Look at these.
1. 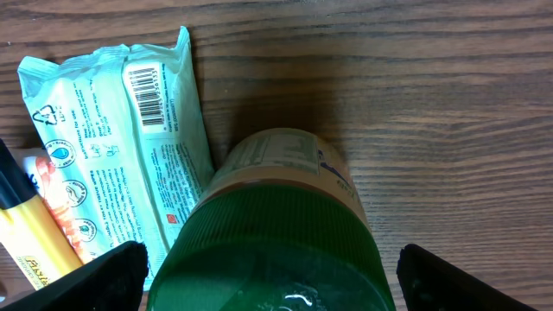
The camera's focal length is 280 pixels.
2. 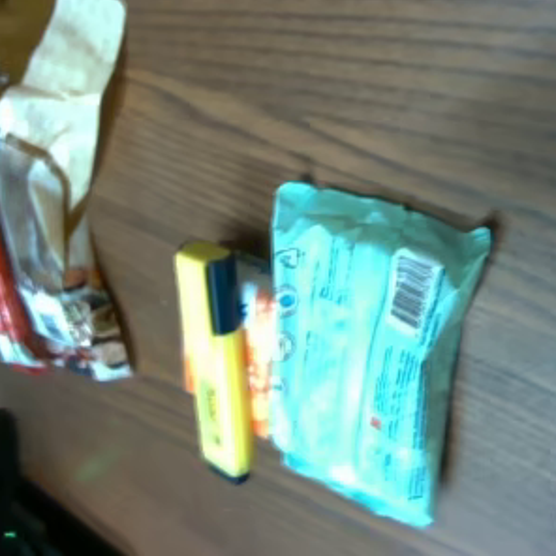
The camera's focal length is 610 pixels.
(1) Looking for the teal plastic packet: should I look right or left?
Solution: right
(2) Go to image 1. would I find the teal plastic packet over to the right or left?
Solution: left
